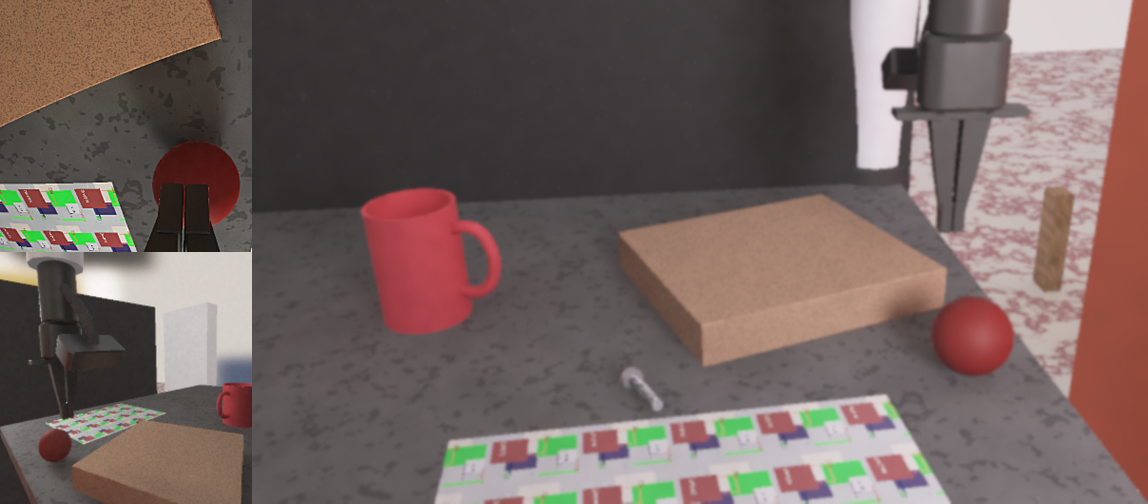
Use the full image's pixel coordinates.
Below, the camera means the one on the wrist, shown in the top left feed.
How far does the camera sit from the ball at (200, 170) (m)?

~0.171 m

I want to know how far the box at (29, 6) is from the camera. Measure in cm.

~14.3 cm

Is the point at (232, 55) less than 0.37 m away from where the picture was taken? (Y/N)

Y

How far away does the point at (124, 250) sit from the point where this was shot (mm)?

~299 mm

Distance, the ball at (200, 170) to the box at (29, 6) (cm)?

~12.6 cm

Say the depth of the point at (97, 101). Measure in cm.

~20.8 cm

